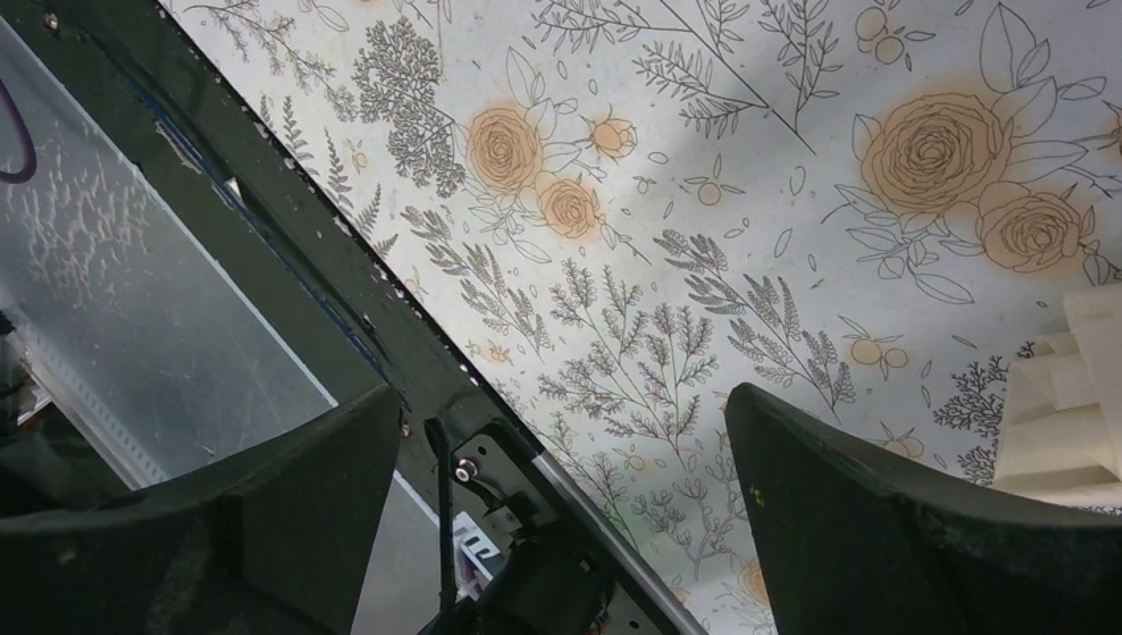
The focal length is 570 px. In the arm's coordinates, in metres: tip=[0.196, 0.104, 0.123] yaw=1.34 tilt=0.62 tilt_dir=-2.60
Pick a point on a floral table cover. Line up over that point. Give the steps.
Floral table cover: at (695, 197)
Spot straight below the gripper: (691, 257)
Error right in the image ≈ 0.000 m
Error up in the image ≈ 0.026 m
Image right, in the arm's axes = (cos(yaw), sin(yaw)) = (cos(1.34), sin(1.34)) = (0.229, 0.973)
Image up, in the arm's axes = (-sin(yaw), cos(yaw)) = (-0.973, 0.229)
Move = error right · image right + error up · image up = 0.000 · (0.229, 0.973) + 0.026 · (-0.973, 0.229) = (-0.025, 0.006) m
Goal = tip + move = (0.196, 0.104) + (-0.025, 0.006) = (0.171, 0.110) m
Distance to move = √((-0.025)² + 0.006²) = 0.026 m
Lined up already (within 0.02 m)? 0.026 ≥ 0.02, so no
